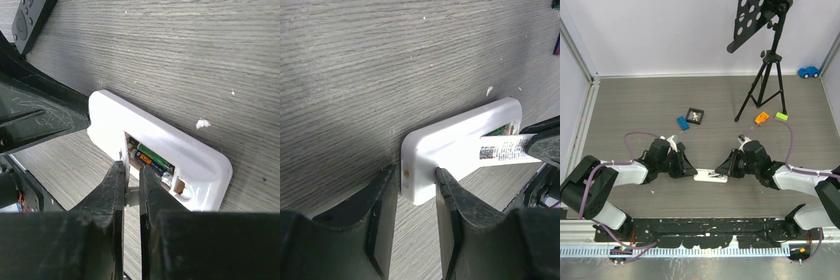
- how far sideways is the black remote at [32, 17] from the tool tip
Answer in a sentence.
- Centering the tool tip on the black remote at [32, 17] calls for a sideways translation of 10.9 centimeters to the left.
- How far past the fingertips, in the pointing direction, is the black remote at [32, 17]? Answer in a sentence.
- The approach-axis offset between the TCP and the black remote at [32, 17] is 18.3 centimeters.
